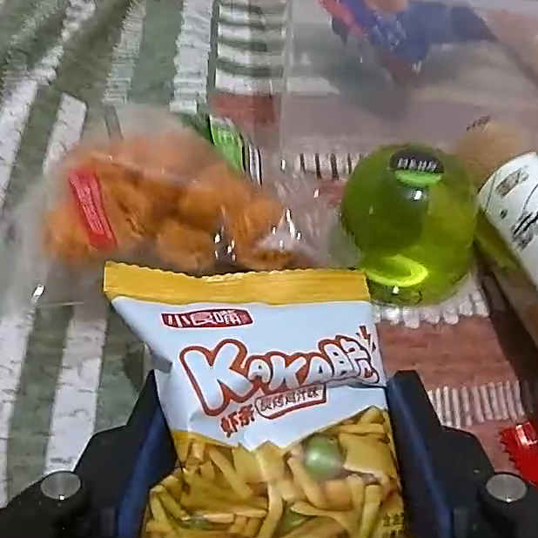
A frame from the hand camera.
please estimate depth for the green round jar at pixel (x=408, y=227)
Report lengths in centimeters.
15.3 cm
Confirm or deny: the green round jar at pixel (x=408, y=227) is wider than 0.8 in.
Yes
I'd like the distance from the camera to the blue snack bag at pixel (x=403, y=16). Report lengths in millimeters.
157 mm
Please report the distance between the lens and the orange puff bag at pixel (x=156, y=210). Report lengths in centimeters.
14.7 cm
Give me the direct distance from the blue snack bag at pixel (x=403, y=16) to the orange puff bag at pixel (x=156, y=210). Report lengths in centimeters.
9.8 cm
